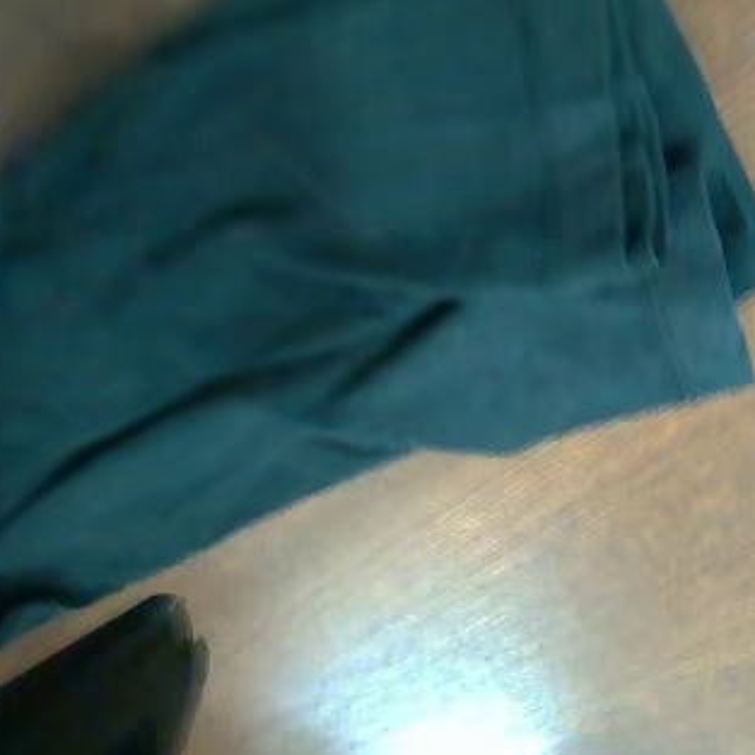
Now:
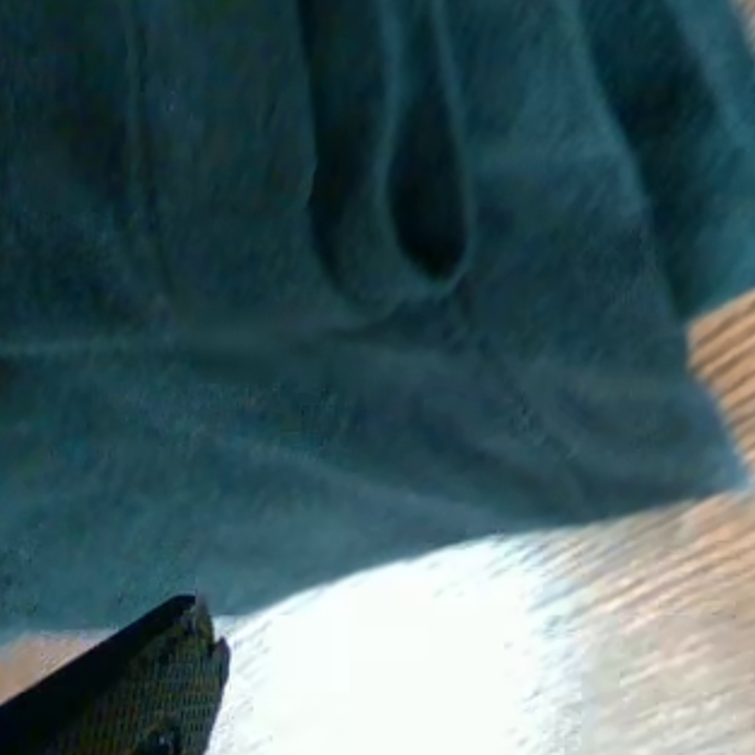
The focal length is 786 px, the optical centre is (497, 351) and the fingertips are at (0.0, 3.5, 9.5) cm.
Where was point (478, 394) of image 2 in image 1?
[652, 331]
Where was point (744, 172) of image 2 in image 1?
out of view
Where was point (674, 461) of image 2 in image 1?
[732, 368]
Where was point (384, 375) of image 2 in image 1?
[609, 321]
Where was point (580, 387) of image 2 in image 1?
[700, 327]
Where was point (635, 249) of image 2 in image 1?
[716, 267]
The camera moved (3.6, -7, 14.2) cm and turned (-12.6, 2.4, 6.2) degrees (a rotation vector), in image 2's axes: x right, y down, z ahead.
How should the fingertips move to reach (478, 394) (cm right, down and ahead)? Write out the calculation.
In image 1: (652, 331)
Lens distortion: small
Without the rotation = (652, 331) rotated by (12.6, -2.4, -6.2) degrees = (610, 140)
Disparity in y = 140 − 394 = -254 px
Pixels from centre = 140 − 351 = -211 px
Depth = (focal length × move down − pixels from centre × move ahead) / disparity = (786 × (-7) − (-211) × 14.2) / (-254) = (-5502 − (-2996.2)) / (-254) = -2505.8 / (-254) = 9.9 cm
Right of the camera = (x − centre x) × depth / focal length = (478 − 497) × 9.9 / 786 = -0.2 cm
Down from the camera = (y − centre y) × depth / focal length = (394 − 351) × 9.9 / 786 = 0.5 cm
From the fingertips = (right, down, depth) − fingertips = (-0.2, 0.5, 9.9) − (0.0, 3.5, 9.5) = (-0.2, -3.0, 0.4) cm
Would closing now pinch that exact spot? no
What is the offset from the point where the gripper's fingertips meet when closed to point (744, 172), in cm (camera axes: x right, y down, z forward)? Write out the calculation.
In image 1: out of view, so can't triangulate
Estimated depth ≈ 7.7 cm
Right of the camera = (x − centre x) × depth / focal length = (744 − 497) × 7.7 / 786 = 2.4 cm
Down from the camera = (y − centre y) × depth / focal length = (172 − 351) × 7.7 / 786 = -1.8 cm
From the fingertips = (right, down, depth) − fingertips = (2.4, -1.8, 7.7) − (0.0, 3.5, 9.5) = (2.4, -5.3, -1.8) cm
Would closing now pinch that exact spot? no
